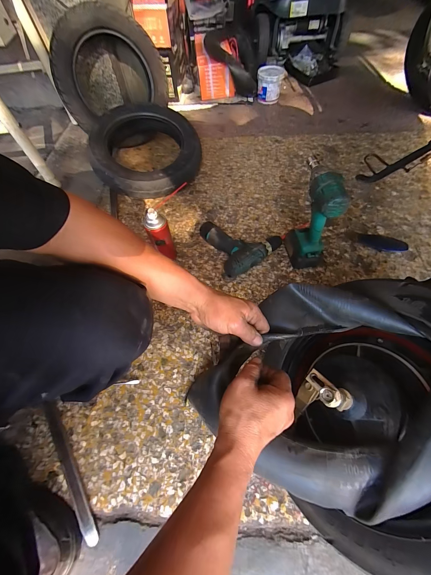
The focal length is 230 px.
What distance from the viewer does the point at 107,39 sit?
79.8 cm

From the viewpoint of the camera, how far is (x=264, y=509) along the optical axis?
1.355ft

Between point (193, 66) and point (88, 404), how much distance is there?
5.193 feet

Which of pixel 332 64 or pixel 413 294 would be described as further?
pixel 332 64

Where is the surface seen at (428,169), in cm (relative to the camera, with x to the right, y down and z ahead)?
(76.6, -42.5, 83.4)

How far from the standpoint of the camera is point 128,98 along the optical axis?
0.971 m

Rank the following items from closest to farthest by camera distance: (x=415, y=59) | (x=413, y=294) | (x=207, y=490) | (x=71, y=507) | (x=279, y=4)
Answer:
(x=207, y=490) → (x=413, y=294) → (x=71, y=507) → (x=415, y=59) → (x=279, y=4)

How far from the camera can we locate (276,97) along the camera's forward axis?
1.062m

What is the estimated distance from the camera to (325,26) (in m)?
1.154

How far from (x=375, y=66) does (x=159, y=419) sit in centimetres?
189.3

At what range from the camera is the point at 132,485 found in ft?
1.433

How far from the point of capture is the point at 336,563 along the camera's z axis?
38.0 cm

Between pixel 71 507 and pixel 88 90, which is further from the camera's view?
pixel 88 90

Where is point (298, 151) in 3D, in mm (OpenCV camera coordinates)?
(325, -535, 912)

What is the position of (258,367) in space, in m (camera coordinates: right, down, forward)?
(0.055, 0.103, 0.297)

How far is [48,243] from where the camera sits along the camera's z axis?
28.2 centimetres

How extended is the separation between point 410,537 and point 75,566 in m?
0.510

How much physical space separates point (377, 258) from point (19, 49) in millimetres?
1341

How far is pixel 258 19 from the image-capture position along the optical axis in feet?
3.658

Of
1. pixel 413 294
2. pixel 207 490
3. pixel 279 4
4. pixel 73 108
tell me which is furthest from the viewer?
pixel 279 4

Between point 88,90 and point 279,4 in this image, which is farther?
point 279,4

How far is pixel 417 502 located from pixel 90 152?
1043mm

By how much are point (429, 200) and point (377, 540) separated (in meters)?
0.919
